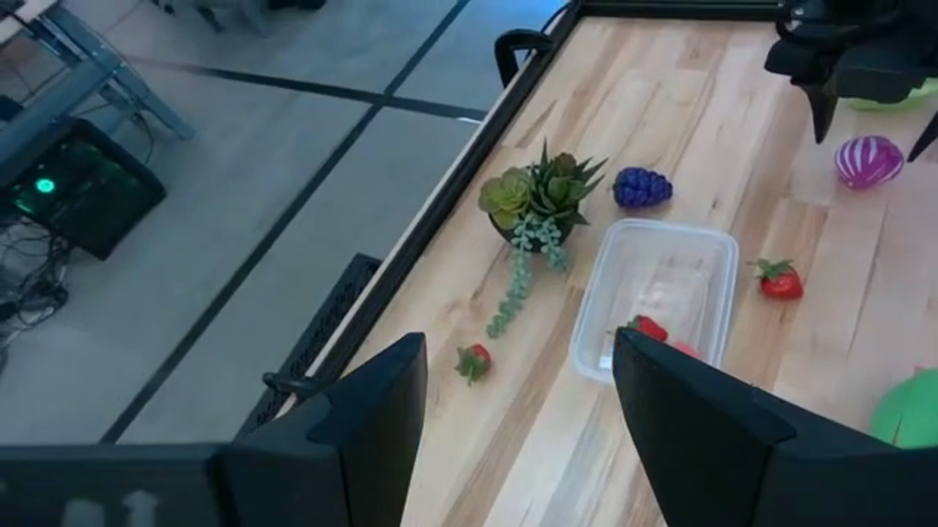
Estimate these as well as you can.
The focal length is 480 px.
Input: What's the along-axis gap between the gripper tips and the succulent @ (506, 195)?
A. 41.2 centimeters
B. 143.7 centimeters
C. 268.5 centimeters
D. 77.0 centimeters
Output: A
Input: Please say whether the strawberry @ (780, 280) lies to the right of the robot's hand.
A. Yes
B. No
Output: A
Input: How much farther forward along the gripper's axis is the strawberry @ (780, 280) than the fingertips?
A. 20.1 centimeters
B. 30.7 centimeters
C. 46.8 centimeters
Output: B
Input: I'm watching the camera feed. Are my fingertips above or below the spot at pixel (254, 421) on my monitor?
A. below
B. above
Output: B
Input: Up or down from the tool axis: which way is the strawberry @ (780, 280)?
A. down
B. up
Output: A
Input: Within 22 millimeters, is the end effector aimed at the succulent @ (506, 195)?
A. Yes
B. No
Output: B
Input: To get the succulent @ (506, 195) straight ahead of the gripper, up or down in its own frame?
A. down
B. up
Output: A
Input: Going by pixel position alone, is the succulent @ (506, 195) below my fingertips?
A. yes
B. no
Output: B
